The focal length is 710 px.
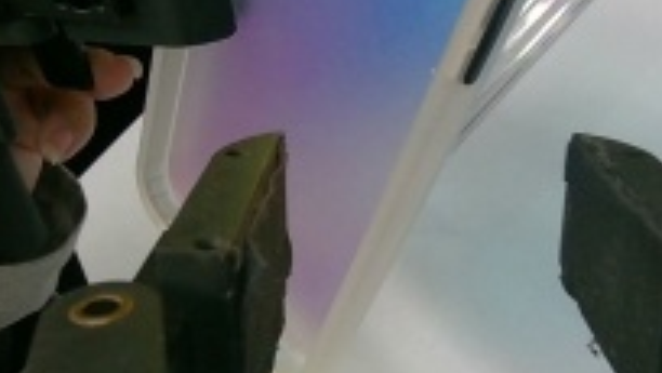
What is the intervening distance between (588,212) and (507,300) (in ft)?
0.52

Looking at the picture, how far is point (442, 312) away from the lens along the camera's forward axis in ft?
0.84

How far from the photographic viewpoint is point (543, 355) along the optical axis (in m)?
0.23

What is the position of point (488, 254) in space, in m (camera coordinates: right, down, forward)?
(0.058, 0.025, 0.259)

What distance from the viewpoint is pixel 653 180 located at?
0.09 metres

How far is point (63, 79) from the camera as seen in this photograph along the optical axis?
0.21 m

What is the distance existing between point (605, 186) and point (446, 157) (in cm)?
21.4

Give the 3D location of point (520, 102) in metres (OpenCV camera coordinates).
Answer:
(0.080, -0.036, 0.292)

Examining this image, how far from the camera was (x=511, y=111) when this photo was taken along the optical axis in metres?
0.29

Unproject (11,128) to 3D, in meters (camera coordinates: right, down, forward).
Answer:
(-0.089, -0.017, 0.200)

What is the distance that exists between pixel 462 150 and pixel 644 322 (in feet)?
0.73

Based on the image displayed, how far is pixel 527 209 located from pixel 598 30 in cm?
8.8

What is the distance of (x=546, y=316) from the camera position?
9.14 inches

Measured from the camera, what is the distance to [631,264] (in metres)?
0.08

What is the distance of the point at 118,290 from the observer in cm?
7.5

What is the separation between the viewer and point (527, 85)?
0.29 meters

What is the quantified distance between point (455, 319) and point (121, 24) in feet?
0.51
